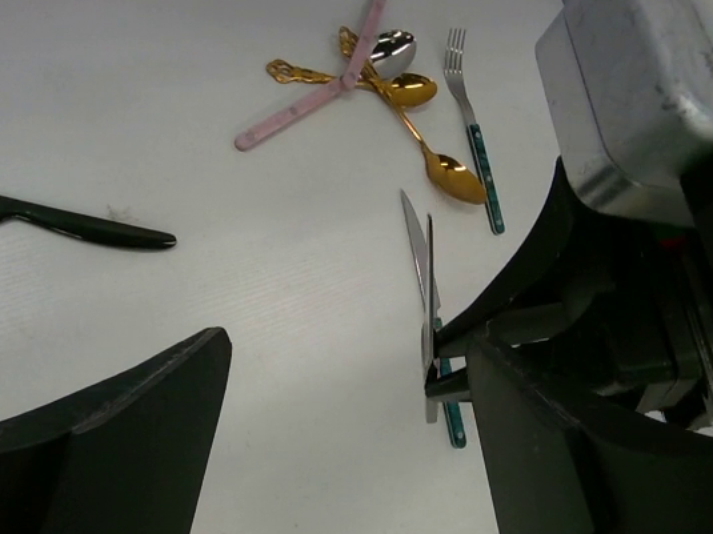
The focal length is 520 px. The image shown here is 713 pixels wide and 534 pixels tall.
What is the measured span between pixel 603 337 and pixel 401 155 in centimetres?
37.9

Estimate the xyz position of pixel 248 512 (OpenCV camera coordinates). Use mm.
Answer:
(-74, 167, 351)

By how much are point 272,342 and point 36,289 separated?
0.505ft

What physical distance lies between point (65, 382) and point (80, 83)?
0.196 metres

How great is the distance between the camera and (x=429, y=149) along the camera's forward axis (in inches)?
19.76

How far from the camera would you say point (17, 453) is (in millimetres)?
62

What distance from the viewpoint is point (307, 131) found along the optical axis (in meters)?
0.436

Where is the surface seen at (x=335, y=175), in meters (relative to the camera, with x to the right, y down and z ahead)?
(-0.018, -0.077, 0.442)

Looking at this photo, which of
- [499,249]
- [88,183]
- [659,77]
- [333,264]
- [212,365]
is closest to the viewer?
[659,77]

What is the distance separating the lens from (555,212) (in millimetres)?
150

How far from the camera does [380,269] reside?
1.466 ft

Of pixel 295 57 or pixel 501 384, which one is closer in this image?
pixel 501 384

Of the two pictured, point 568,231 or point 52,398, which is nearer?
point 568,231

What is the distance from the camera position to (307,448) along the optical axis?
381 millimetres

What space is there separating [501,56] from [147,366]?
0.584m

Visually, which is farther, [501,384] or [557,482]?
[501,384]

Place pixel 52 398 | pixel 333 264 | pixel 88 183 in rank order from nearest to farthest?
pixel 52 398 → pixel 88 183 → pixel 333 264

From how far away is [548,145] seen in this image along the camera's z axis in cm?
60.3

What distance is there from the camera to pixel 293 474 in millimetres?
372

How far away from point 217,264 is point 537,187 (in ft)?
1.228

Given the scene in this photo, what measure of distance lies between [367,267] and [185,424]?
0.330 m

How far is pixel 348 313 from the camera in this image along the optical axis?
1.384 ft

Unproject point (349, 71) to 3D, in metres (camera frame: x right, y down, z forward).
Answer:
(-0.006, -0.168, 0.450)
